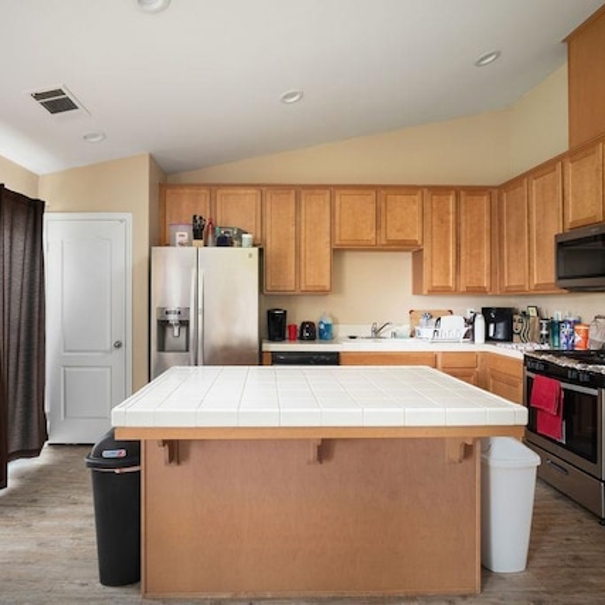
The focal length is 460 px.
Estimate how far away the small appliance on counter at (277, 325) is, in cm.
424.2
